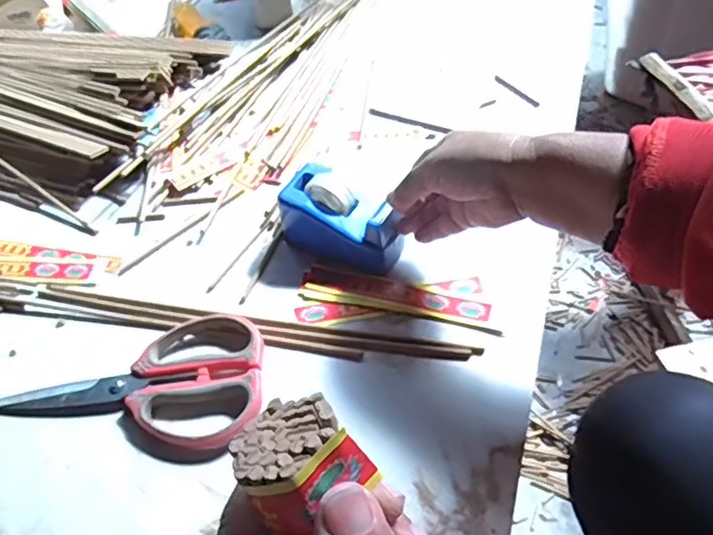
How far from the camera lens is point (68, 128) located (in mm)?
590

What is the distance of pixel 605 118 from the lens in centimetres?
124.2

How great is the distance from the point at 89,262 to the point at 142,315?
0.277ft

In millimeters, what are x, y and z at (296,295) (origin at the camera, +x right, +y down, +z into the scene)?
(-47, 22, 488)

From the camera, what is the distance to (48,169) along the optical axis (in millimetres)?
580

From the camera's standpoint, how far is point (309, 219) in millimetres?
484

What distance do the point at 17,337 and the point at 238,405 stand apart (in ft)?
0.64

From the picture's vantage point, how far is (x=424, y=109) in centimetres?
62.5

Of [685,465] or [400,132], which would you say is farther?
[400,132]

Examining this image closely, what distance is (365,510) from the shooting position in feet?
0.56

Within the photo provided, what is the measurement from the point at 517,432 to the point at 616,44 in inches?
39.81

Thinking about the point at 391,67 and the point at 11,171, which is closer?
the point at 11,171

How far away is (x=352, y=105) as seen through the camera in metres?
0.63

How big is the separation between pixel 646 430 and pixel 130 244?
0.43m

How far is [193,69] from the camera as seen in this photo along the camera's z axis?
67.8 centimetres

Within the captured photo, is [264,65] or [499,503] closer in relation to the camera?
[499,503]

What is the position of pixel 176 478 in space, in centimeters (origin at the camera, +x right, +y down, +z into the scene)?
(-11.7, 13.8, 40.3)

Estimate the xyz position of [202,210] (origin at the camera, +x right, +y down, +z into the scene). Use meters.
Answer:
(-0.137, -0.051, 0.550)

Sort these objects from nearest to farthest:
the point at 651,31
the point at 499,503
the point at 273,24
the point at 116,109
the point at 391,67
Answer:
the point at 499,503 < the point at 116,109 < the point at 391,67 < the point at 273,24 < the point at 651,31

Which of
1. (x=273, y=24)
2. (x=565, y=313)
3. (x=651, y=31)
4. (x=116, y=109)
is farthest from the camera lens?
(x=651, y=31)

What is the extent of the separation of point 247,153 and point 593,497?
42.2 cm

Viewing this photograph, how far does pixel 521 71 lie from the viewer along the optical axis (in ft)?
2.11

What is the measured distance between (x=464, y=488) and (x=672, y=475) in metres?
0.15
